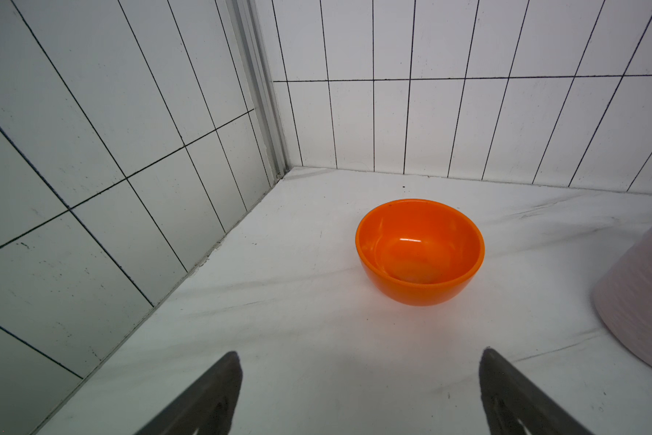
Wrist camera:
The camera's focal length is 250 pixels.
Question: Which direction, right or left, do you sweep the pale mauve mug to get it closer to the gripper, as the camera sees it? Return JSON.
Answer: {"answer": "left"}

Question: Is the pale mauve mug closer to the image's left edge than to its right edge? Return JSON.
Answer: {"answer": "no"}

